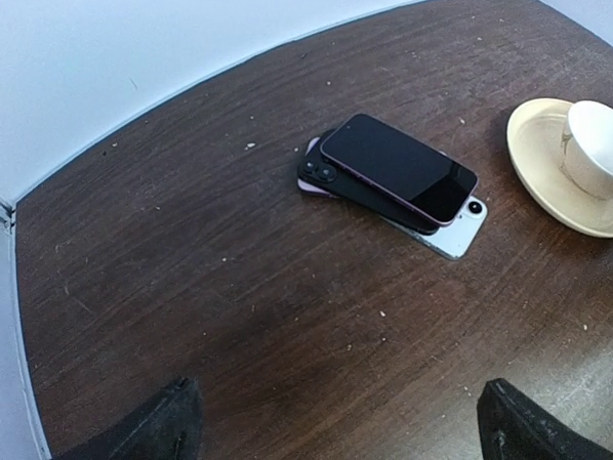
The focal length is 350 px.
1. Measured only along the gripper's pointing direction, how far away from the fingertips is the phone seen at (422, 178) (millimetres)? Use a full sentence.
Ignoring sideways offset, the phone seen at (422, 178) is ahead of the fingertips along the tool axis by 236mm.
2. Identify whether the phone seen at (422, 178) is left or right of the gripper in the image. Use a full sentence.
To grasp the phone seen at (422, 178), the jaws have to slide right.
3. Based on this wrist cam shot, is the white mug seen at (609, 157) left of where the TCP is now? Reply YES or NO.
NO
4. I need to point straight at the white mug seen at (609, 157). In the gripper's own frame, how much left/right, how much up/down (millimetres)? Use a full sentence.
To center the white mug seen at (609, 157) on the tool axis, the gripper moves 292mm to the right and 34mm up.
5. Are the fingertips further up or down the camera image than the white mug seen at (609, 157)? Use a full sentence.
The fingertips are further down in the camera image.
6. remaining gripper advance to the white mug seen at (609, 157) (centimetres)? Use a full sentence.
In the pointing direction, the distance still to close between the jaws and the white mug seen at (609, 157) is 23.5cm.
